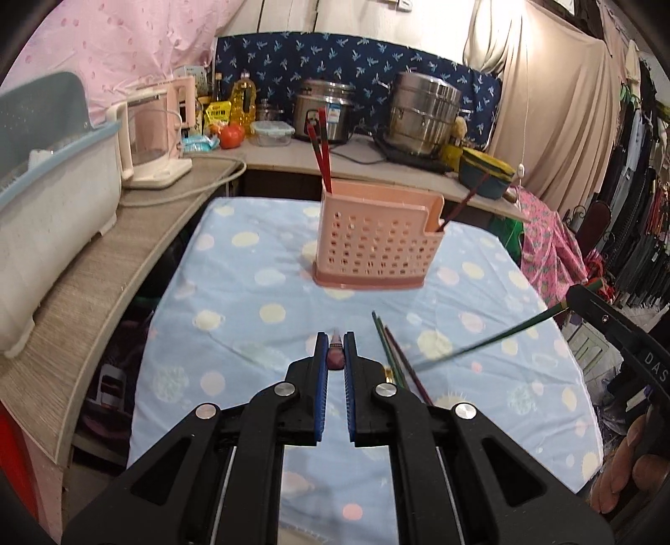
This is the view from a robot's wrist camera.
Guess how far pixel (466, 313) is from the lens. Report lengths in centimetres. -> Approximately 38.7 cm.
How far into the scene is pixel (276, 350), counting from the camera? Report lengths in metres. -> Maybe 0.294 m.
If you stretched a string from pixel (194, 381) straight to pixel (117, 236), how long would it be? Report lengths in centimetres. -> They're about 28.2 cm apart.
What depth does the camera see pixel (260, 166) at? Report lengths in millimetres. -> 684 mm.
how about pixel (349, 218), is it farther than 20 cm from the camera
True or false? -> true
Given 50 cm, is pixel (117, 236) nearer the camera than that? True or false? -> true
